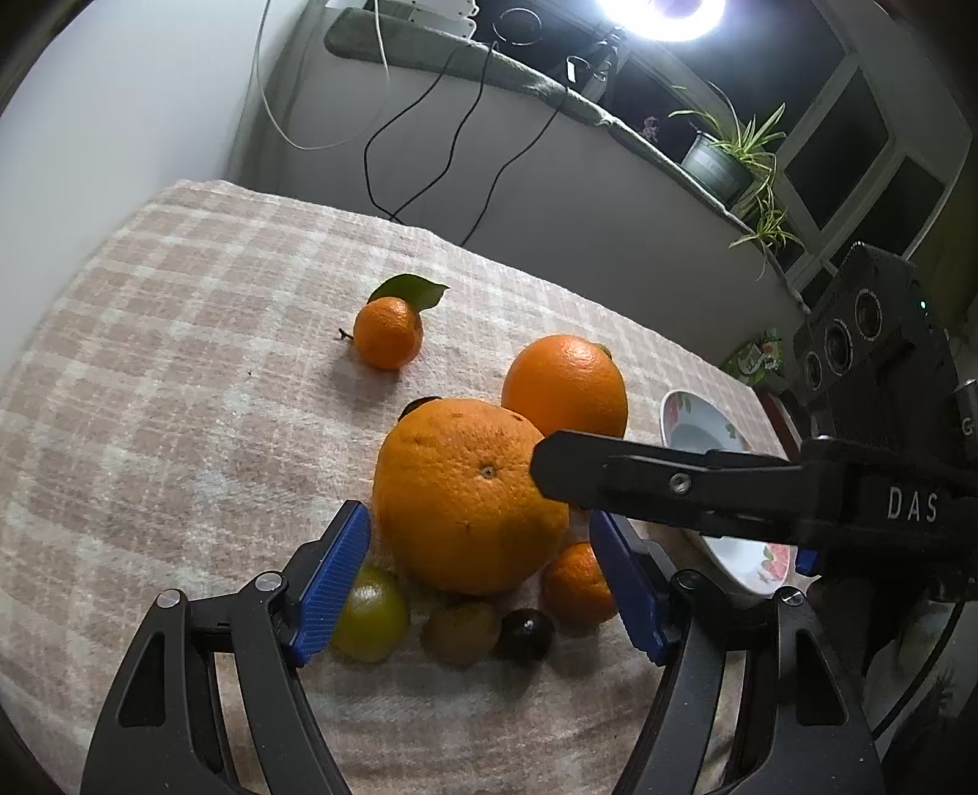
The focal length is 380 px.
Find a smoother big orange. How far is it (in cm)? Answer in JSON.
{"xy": [566, 386], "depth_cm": 16.5}
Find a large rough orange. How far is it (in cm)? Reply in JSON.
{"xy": [468, 496], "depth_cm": 11.2}
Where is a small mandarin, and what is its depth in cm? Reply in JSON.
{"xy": [575, 587], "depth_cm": 13.5}
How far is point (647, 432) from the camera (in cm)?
27.6
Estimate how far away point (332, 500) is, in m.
0.139
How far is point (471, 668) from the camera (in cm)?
12.0
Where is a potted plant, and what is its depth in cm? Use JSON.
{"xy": [728, 159], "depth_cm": 50.1}
